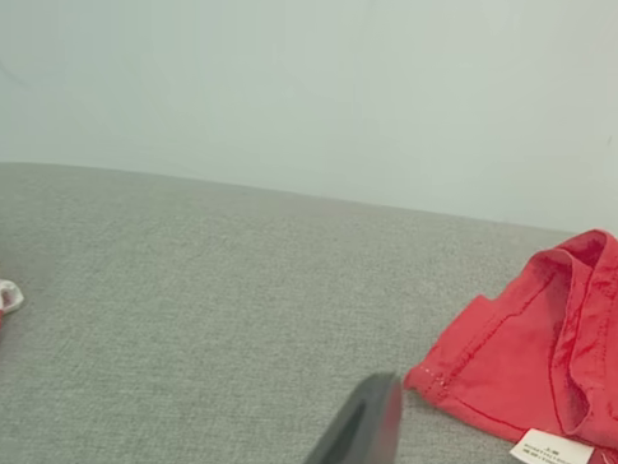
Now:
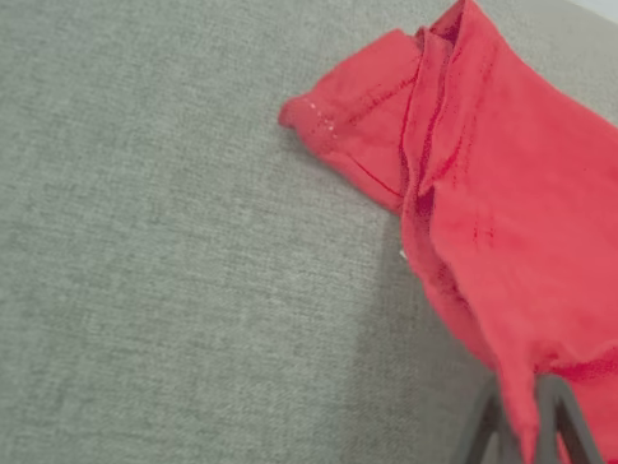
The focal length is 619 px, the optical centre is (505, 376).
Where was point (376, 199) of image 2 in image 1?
[481, 428]
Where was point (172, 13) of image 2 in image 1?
[315, 328]
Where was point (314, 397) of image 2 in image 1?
out of view
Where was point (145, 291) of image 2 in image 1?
out of view
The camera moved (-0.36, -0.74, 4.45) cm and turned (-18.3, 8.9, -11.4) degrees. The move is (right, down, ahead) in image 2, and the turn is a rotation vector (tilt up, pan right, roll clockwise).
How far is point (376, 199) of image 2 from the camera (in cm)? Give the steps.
Match in image 1: (481, 428)
Lens distortion: small
With the camera's turn undone = (481, 428) rotated by (18.3, -8.9, 11.4) degrees = (391, 211)
Disparity in x = 391 - 376 = 15 px
Pixels from centre = 391 - 505 = -114 px
Depth = (focal length × move right - pixels from centre × move ahead) / disparity = (619 × (-0.36) - (-114) × 4.45) / 15 = (-222.84 - (-507.3)) / 15 = 284.46 / 15 = 19.0 cm
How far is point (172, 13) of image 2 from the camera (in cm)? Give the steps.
Match in image 1: (315, 328)
Lens distortion: too large to triangulate
Depth by eye ≈ 20.3 cm
